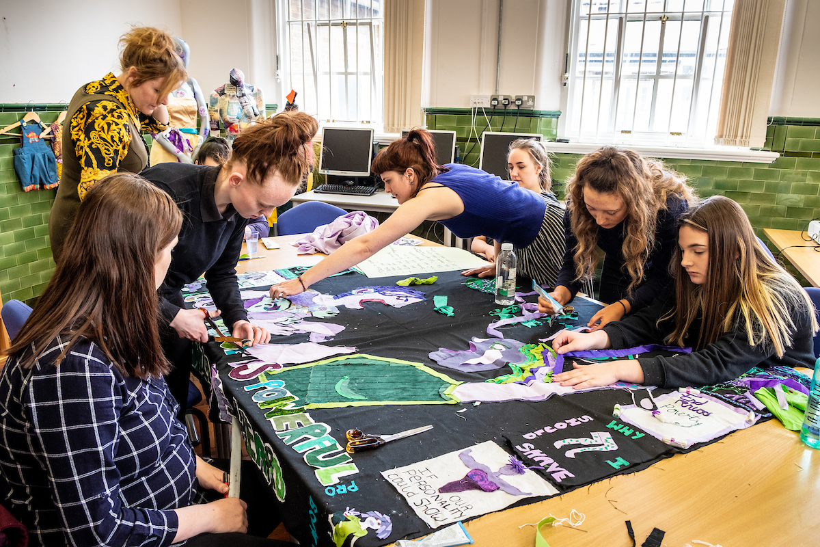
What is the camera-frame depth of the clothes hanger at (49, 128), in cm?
370.1
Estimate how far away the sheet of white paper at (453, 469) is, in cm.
95.1
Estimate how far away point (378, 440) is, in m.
1.082
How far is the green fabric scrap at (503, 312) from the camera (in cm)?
182.5
